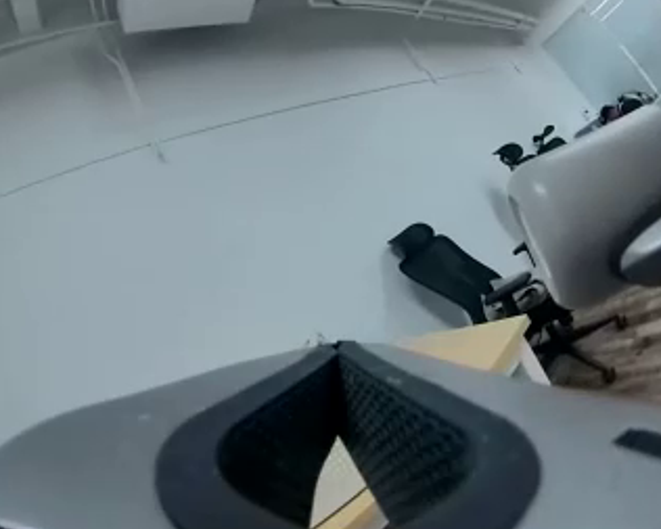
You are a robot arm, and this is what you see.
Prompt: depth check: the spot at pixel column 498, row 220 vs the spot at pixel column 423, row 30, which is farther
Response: spot at pixel column 423, row 30

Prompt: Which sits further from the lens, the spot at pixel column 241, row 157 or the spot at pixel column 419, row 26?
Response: spot at pixel column 419, row 26

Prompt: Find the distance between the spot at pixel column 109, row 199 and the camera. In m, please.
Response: 1.20

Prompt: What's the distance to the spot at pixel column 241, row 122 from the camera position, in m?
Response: 1.55

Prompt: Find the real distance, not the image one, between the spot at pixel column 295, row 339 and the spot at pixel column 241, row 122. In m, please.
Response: 1.15

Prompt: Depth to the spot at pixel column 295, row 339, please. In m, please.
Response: 1.39

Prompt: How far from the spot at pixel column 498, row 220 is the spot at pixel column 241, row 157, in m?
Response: 1.85

